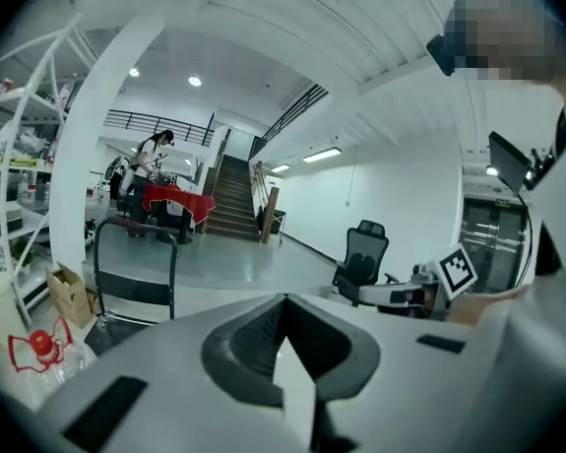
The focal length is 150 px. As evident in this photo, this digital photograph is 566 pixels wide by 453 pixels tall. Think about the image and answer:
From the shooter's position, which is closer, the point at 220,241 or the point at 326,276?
the point at 326,276

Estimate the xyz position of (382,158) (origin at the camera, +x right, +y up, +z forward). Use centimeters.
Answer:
(178.0, 122.0, 220.7)

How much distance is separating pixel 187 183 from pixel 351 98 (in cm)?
307.5

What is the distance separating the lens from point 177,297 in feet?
3.42

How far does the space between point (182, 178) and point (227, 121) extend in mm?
6574

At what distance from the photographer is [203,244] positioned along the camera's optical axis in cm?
215.8

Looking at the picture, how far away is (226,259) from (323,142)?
3056 mm

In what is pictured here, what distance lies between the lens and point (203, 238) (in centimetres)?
242.7

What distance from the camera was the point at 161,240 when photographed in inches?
69.56

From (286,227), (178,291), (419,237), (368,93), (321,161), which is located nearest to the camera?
(178,291)

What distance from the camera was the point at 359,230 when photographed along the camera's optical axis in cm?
159.8

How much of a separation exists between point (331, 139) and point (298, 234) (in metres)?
2.58

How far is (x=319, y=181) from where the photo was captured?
146.59 inches

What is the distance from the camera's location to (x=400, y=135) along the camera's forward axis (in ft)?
6.11

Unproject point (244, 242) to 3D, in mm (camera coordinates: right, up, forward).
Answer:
(-757, -323, 2874)

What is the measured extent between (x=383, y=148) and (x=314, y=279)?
8.403ft

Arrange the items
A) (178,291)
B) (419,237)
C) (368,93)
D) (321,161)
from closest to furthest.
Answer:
(178,291) < (368,93) < (419,237) < (321,161)

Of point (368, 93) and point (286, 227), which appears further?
point (286, 227)

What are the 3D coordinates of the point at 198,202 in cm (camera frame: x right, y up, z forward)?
(-109.5, 30.7, 176.2)

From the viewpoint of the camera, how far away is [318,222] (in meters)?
3.54

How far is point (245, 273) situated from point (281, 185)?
4387mm

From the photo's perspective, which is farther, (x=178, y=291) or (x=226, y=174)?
(x=226, y=174)

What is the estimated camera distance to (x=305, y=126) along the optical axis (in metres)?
2.36
